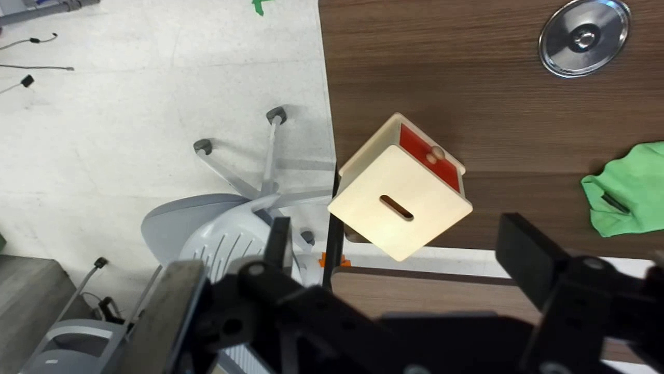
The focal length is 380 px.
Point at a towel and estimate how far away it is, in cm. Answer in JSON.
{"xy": [635, 189], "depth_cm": 57.0}
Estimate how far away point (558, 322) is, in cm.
8.4
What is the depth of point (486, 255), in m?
1.671
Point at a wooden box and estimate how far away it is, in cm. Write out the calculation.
Position in the image: (400, 200)
Edge pixels: (365, 239), (441, 147)
Span in pixels = sqrt((441 - 365)^2 + (239 - 147)^2) = 119 px
Physical span: about 18.6 cm
Distance from the camera = focal length * physical span / span in pixels = 380 * 18.6 / 119 = 59.4 cm
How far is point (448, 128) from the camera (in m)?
0.597
